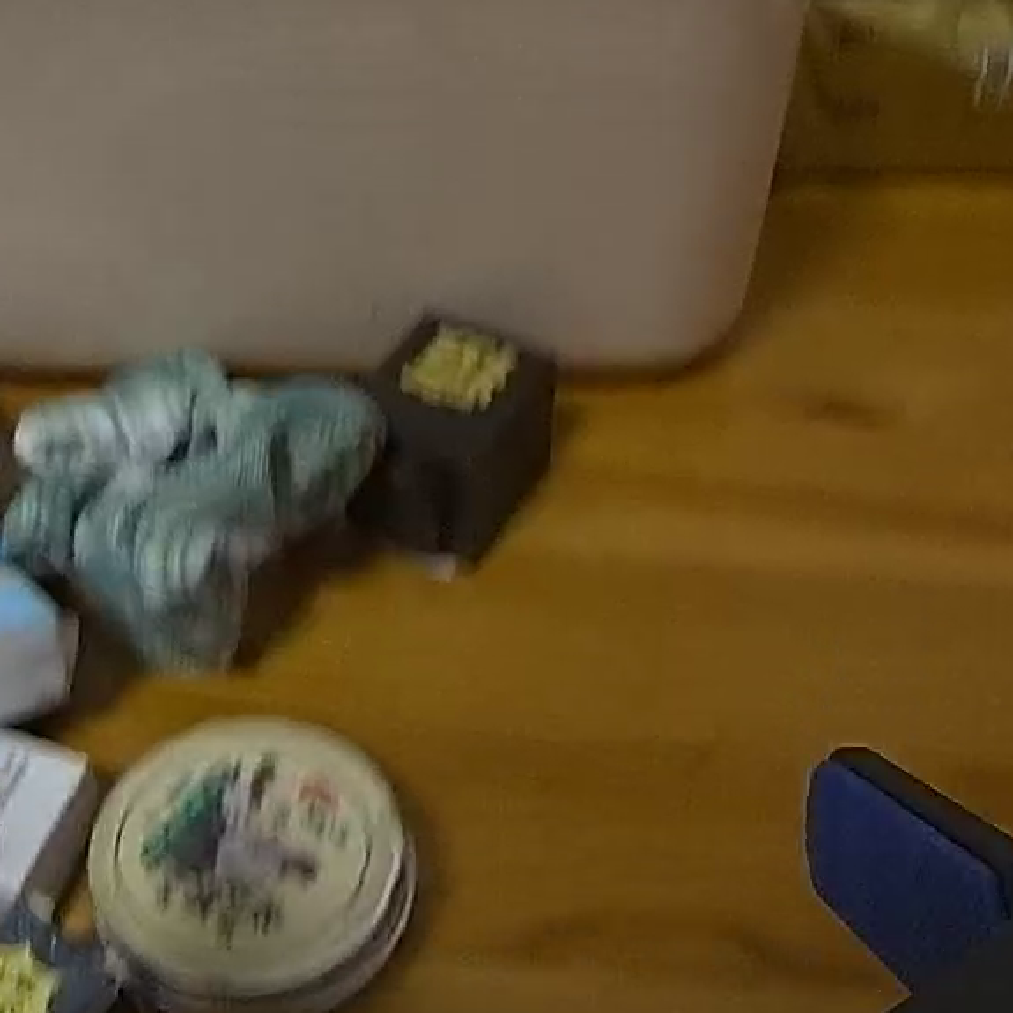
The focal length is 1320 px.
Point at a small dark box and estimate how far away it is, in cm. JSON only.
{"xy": [457, 425], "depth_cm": 26.5}
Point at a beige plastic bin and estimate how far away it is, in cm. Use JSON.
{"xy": [219, 46], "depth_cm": 24.3}
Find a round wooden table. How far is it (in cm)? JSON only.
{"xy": [920, 522], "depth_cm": 28.4}
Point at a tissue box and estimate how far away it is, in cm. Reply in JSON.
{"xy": [975, 64], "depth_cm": 35.2}
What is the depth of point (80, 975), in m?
0.188
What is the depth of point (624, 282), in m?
0.288
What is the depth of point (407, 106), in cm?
25.3
